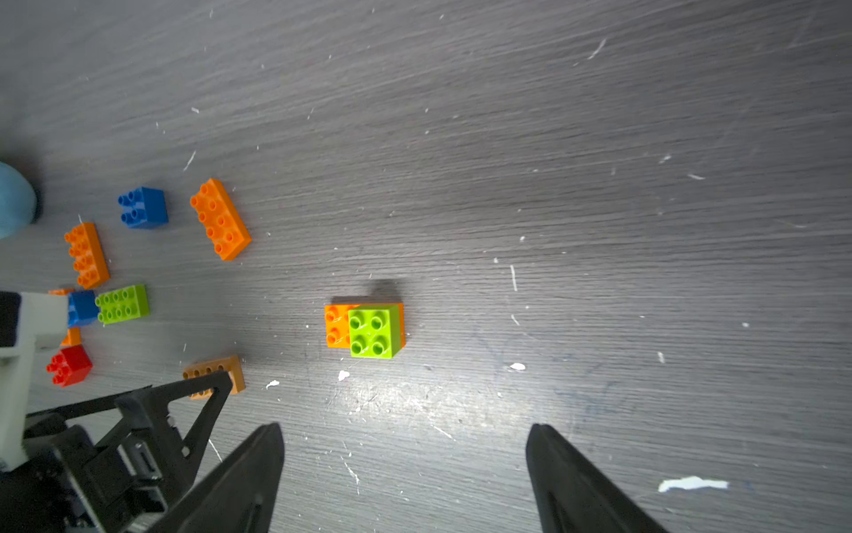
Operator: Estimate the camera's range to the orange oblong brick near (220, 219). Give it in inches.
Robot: About 10 inches.
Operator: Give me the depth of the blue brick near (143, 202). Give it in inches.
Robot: About 11 inches.
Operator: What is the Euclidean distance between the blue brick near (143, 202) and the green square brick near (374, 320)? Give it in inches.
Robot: About 10 inches.
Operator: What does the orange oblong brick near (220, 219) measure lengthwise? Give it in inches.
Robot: About 3 inches.
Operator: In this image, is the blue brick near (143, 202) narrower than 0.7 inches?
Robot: No.
